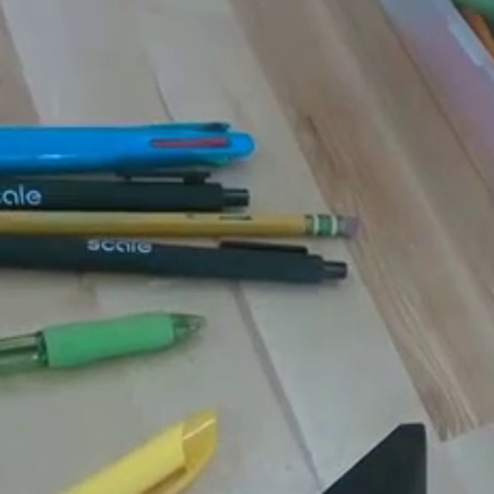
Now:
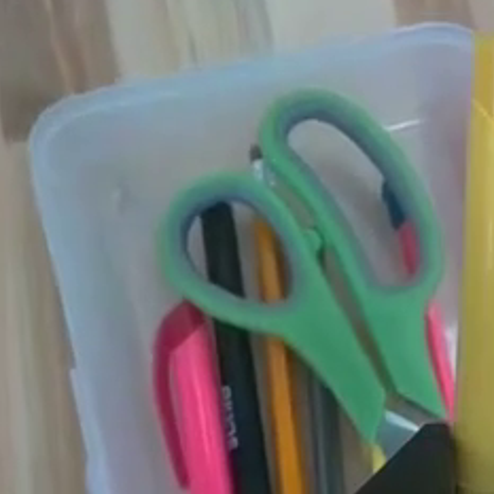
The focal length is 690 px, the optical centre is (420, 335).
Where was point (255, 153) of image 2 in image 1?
out of view
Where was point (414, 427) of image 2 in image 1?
out of view
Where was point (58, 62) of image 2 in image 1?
out of view
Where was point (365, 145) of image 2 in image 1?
out of view
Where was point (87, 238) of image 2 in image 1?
out of view
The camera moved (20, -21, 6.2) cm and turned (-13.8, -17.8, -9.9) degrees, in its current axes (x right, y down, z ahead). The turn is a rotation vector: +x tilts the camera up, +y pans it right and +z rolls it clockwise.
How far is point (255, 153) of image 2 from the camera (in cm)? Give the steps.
In image 1: out of view, so can't triangulate
Depth ≈ 20.0 cm
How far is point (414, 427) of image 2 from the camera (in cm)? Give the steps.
In image 1: out of view, so can't triangulate
Depth ≈ 19.2 cm
